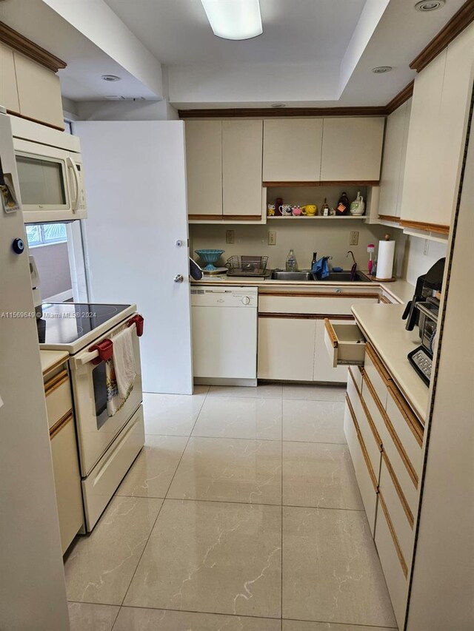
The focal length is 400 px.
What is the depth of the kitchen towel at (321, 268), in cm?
333.8
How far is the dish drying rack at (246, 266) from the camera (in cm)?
347.9
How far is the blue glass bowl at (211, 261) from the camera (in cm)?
345.7
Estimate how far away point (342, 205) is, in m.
3.35
